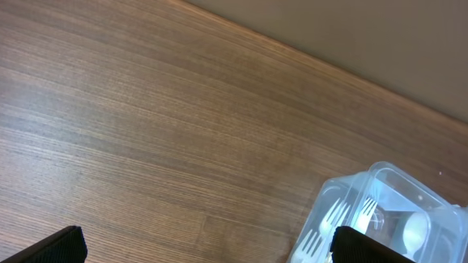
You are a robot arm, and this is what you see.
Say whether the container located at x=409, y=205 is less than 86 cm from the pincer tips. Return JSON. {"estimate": true}
